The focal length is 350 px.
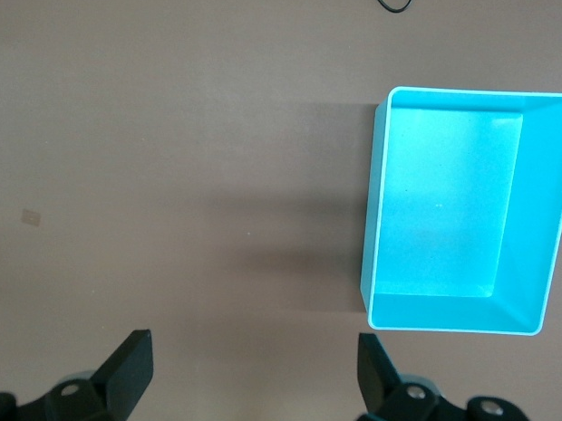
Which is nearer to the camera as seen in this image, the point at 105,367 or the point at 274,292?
the point at 105,367

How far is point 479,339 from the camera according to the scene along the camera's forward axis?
0.588 m

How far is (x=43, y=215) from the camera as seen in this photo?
1.835 ft

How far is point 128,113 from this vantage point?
1.736 feet

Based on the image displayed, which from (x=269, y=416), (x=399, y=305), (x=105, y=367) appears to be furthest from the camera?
(x=269, y=416)

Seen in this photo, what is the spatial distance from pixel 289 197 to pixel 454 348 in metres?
0.384

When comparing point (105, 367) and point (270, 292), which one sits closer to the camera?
point (105, 367)

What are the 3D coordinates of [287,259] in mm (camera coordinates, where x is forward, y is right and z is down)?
(567, 11, 79)

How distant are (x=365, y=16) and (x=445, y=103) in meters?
0.168

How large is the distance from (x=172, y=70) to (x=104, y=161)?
176 millimetres

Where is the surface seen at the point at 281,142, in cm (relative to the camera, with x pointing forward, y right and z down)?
(53.4, 0.1, -10.3)

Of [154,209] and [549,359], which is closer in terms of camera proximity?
[154,209]

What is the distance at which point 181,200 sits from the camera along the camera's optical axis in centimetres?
55.2

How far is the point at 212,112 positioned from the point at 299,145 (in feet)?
0.458

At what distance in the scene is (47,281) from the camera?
580mm

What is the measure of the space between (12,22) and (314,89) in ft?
1.470

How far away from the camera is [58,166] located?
545 millimetres

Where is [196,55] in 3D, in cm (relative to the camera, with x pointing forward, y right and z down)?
(51.3, -12.4, -22.7)

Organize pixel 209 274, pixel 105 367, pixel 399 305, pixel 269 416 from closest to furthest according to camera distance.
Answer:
1. pixel 105 367
2. pixel 399 305
3. pixel 209 274
4. pixel 269 416

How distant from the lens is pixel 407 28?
503 millimetres

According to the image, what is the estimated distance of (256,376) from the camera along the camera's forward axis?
0.606 metres

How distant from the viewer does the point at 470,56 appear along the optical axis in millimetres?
509

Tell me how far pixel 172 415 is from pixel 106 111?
0.532 m
